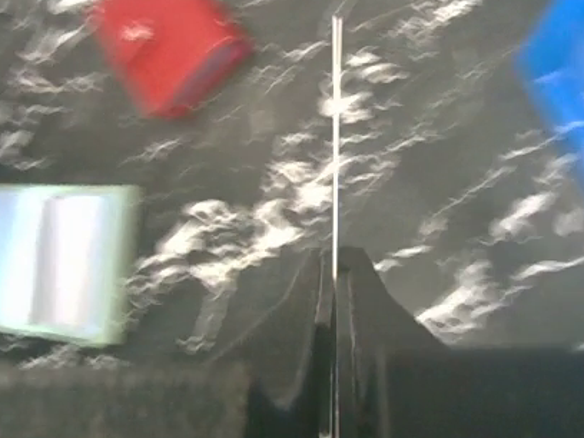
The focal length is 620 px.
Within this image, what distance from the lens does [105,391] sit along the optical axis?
40mm

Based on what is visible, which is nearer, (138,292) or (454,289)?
(454,289)

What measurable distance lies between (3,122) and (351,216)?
311 mm

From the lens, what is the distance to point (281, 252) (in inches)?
14.37

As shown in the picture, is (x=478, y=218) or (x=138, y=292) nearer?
(x=478, y=218)

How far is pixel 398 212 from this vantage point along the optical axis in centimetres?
33.2

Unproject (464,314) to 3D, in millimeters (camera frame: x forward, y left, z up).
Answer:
(309, -87, -48)

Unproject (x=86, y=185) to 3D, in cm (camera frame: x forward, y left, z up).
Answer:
(44.8, 14.3, 2.4)

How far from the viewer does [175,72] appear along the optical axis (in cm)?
39.1

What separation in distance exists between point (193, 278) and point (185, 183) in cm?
6.1

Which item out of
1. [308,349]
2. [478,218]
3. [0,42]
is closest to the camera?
[308,349]

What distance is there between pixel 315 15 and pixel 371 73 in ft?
0.18

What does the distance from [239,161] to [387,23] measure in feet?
0.40

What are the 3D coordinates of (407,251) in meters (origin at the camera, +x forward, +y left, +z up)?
(0.327, -0.062, -0.017)

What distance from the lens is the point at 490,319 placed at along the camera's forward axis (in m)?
0.30

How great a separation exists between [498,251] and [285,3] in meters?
0.20

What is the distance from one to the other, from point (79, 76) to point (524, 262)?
341 mm

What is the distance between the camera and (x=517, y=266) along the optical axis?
11.74 inches

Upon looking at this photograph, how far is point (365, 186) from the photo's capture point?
342 millimetres

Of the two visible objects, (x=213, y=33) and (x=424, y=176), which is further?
(x=213, y=33)

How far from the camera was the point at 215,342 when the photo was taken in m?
0.38

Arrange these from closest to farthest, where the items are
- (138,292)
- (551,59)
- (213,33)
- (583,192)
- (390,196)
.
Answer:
(551,59), (583,192), (390,196), (213,33), (138,292)

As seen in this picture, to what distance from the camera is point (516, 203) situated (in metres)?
0.30
